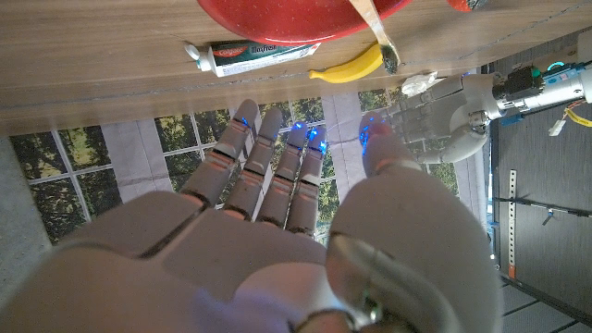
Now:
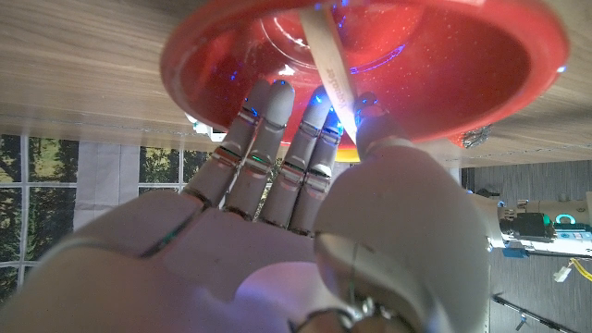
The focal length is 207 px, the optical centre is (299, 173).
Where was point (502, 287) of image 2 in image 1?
[529, 188]
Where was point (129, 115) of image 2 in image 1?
[137, 73]
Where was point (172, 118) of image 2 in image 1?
[176, 68]
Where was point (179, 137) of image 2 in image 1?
[187, 94]
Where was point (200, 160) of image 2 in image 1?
[211, 120]
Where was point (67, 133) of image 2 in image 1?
[87, 117]
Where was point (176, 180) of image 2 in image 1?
[195, 144]
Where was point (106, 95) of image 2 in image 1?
[112, 50]
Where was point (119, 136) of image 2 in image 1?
[133, 108]
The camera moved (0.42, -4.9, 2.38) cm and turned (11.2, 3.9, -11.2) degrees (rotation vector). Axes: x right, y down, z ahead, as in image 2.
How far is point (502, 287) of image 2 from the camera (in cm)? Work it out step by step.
Match in image 1: (529, 188)
Lens distortion: small, but non-square pixels can throw off triangulation
Depth: about 149.9 cm
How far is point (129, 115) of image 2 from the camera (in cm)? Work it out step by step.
Match in image 1: (137, 73)
Lens distortion: small, but non-square pixels can throw off triangulation
Depth: about 31.5 cm
